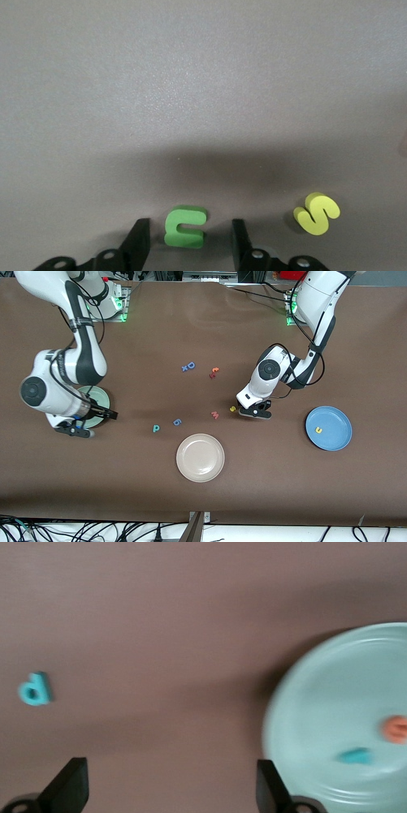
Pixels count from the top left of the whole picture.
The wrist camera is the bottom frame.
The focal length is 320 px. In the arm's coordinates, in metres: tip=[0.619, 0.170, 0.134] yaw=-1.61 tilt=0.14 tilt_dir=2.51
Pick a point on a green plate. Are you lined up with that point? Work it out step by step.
Green plate: pixel (323, 702)
Spot straight below the gripper: (193, 684)
Gap right in the picture ≈ 0.120 m
Gap up in the picture ≈ -0.015 m
Picture right, in the arm's axes = (cos(yaw), sin(yaw)) = (cos(-1.61), sin(-1.61)) = (-0.039, -0.999)
Picture up, in the arm's axes = (-sin(yaw), cos(yaw)) = (0.999, -0.039)
Move = gap right × picture right + gap up × picture up = 0.120 × (-0.039, -0.999) + (-0.015) × (0.999, -0.039) = (-0.020, -0.119) m
Goal = tip + move = (0.619, 0.170) + (-0.020, -0.119) = (0.599, 0.051) m
Length of the move = √((-0.020)² + (-0.119)²) = 0.121 m
Lined up (within 0.02 m)? 0.121 ≥ 0.02, so no
